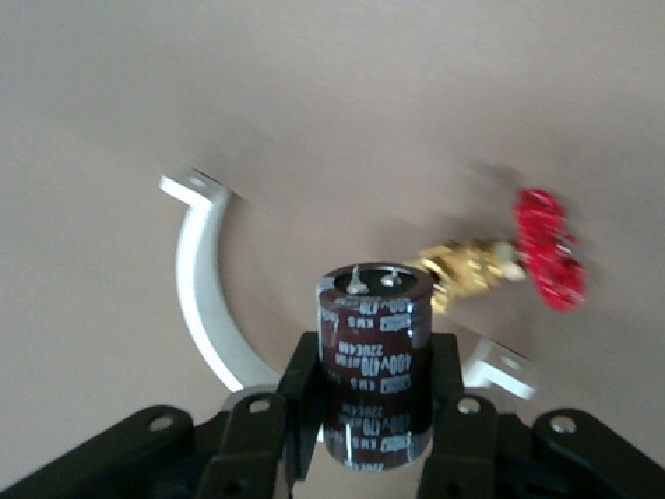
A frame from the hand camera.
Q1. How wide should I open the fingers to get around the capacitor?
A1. 2.7 cm.

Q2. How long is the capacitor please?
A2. 5.3 cm.

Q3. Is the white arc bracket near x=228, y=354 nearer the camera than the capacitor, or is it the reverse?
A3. The capacitor.

